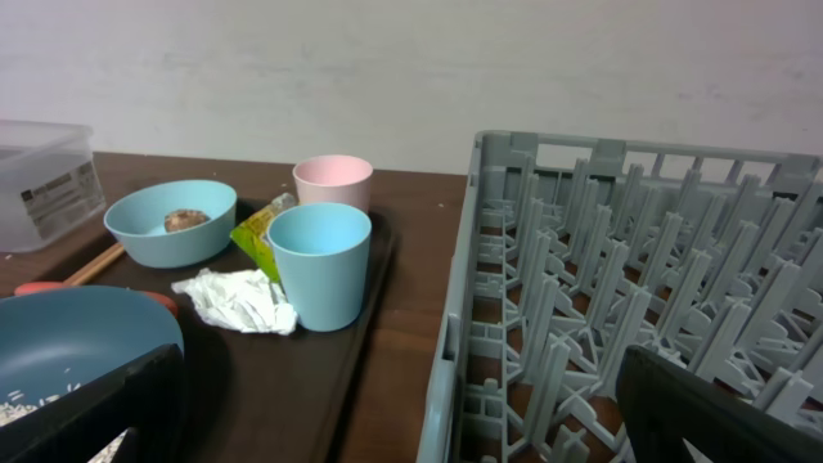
The distance from the fingertips to the small light-blue bowl @ (158, 248) is 35.8 centimetres.
Right now, the white tissue @ (241, 304) is 26.4 centimetres from the gripper tips.
The TCP must translate sideways to align with the large blue dish @ (75, 329), by 23.6 centimetres left.
The scene depth at the large blue dish @ (75, 329) is 29.2 centimetres.
